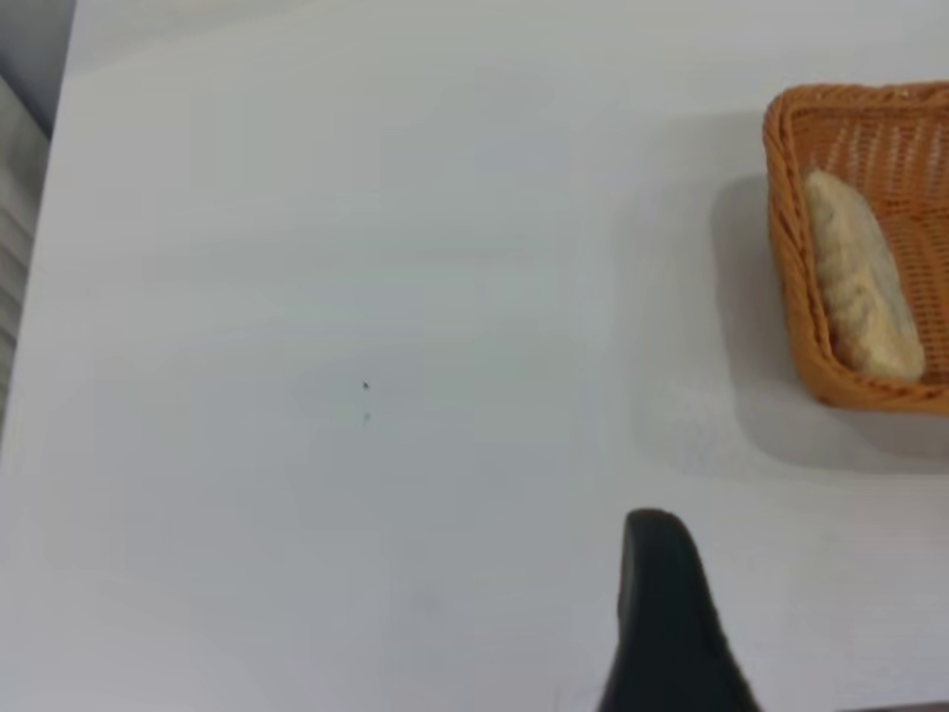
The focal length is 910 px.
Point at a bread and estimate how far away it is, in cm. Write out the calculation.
Location: (860, 282)
Endpoints: (818, 289), (896, 264)
Span in pixels = √((896 - 818)² + (289 - 264)²) = 82 px
Real span ≈ 4.5 cm
Depth = focal length · real span / span in pixels = 910 · 4.5 / 82 = 49.9 cm
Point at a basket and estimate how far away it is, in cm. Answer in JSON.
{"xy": [791, 303], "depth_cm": 48.7}
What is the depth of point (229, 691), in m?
0.470
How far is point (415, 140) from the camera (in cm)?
62.5
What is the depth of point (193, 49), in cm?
66.7
